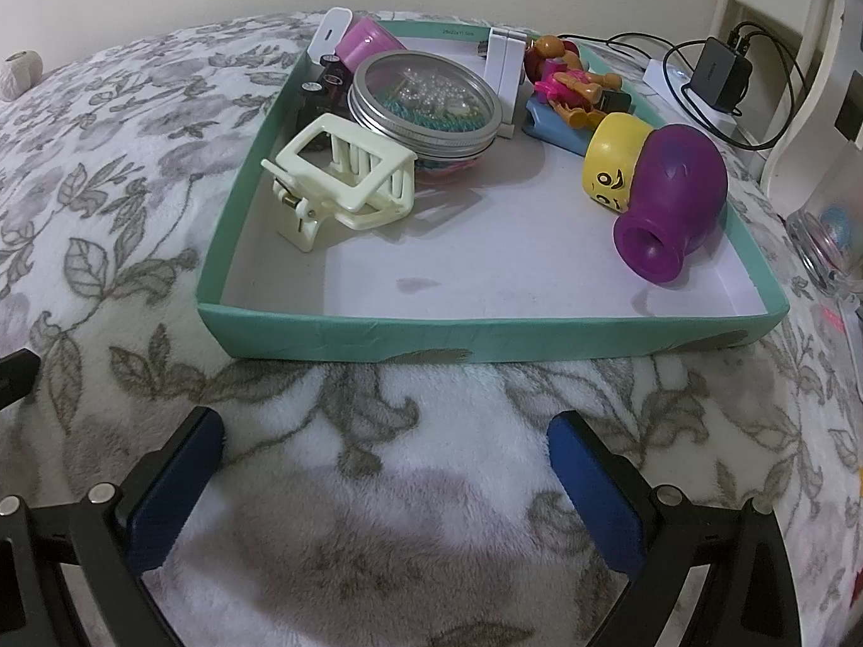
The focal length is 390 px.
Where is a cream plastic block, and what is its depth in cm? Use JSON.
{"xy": [366, 188], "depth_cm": 13.0}
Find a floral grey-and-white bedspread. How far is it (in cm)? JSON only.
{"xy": [387, 518], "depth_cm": 9.4}
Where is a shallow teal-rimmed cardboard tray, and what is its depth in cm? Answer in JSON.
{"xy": [247, 333], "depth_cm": 10.5}
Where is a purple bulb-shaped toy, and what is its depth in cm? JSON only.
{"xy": [681, 177], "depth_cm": 10.9}
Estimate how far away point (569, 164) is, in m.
0.185
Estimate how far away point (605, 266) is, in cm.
14.4
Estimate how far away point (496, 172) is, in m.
0.177
